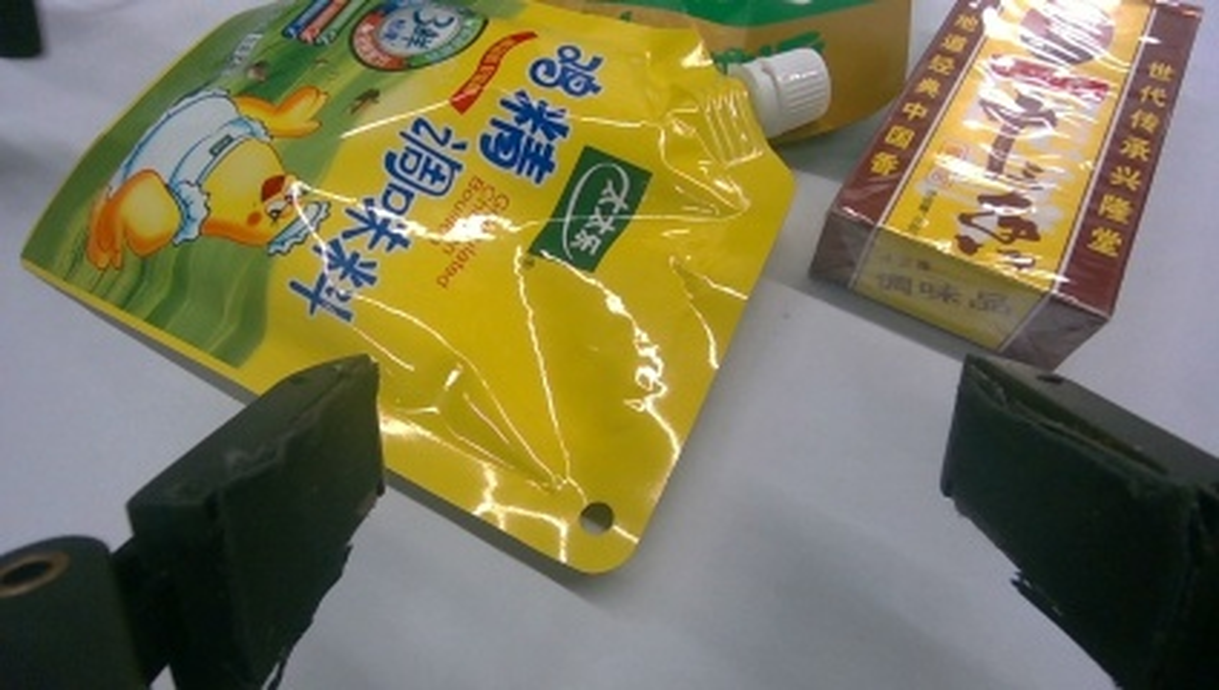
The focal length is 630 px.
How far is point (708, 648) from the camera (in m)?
0.118
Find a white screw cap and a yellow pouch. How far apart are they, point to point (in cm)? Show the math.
White screw cap: at (783, 76), depth ≈ 16.2 cm
Yellow pouch: at (475, 242), depth ≈ 15.5 cm
Gap in the image plane ≈ 9.0 cm
Depth gap = 16.2 - 15.5 = 0.7 cm
Total distance = sqrt(gap in the image plane^2 + depth gap^2) = sqrt(9.0^2 + 0.7^2) = 9.0 cm
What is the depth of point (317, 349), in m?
0.147
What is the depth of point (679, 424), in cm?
13.0
